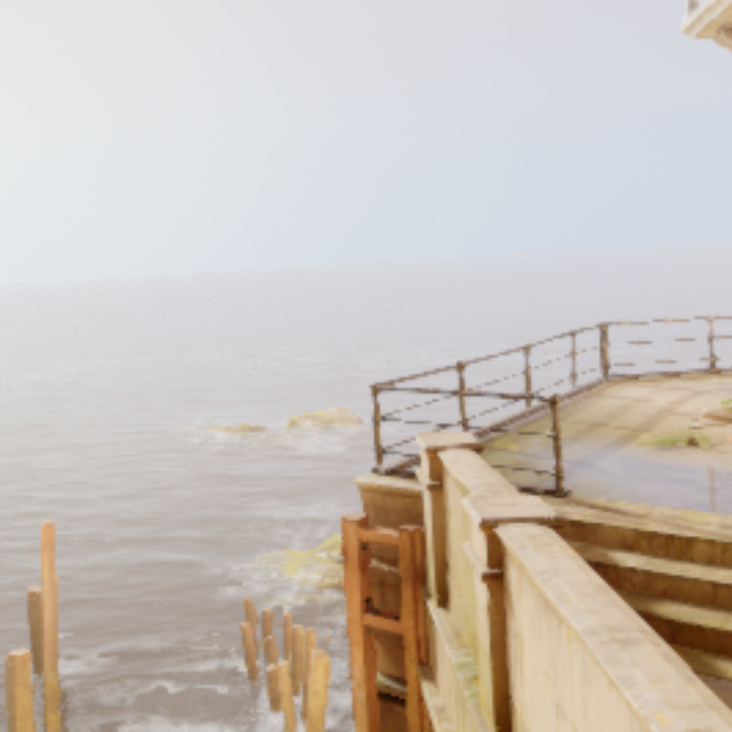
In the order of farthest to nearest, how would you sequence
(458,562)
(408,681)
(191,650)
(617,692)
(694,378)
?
(191,650)
(694,378)
(408,681)
(458,562)
(617,692)

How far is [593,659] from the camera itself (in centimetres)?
464

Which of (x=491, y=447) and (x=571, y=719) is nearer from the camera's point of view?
(x=571, y=719)

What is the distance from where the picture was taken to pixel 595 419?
13416mm

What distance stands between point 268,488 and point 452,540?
37.3 metres

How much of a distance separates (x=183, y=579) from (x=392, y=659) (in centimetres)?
2355

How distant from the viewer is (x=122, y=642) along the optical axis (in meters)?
26.7

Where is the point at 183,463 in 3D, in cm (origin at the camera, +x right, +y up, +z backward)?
(-1097, -564, -5059)

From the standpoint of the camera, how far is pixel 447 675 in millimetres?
8487

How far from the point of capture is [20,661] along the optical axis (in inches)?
686

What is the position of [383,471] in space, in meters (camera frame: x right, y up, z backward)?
(0.07, -1.13, -10.06)

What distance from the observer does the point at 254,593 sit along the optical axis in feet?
99.5

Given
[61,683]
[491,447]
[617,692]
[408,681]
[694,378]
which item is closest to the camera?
[617,692]

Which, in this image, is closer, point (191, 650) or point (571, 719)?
point (571, 719)

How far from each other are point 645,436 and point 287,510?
3089 cm

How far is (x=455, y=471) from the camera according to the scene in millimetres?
7875

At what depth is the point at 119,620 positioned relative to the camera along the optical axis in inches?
1116

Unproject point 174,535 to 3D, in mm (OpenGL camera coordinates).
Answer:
(-8420, -7175, -37272)

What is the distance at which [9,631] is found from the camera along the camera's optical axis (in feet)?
89.2

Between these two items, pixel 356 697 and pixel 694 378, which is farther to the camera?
pixel 694 378

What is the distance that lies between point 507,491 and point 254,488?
3883 cm

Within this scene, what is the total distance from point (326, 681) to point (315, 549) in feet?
43.3

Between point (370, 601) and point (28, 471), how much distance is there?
1721 inches
